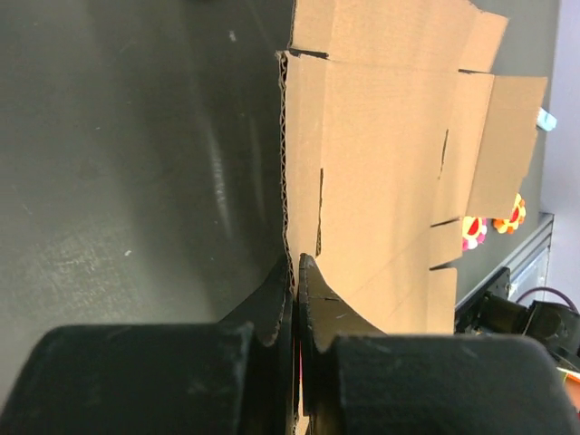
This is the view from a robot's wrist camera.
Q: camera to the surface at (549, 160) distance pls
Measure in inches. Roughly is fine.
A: I'd say 27 inches.
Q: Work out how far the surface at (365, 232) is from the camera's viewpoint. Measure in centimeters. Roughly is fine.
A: Its depth is about 31 centimeters.
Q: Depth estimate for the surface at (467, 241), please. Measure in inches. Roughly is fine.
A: Looks like 19 inches.
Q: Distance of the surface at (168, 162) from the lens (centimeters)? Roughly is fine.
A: Depth: 23 centimeters.
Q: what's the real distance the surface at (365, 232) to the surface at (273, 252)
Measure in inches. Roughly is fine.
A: approx 3 inches
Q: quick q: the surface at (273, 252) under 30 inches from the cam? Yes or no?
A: Yes
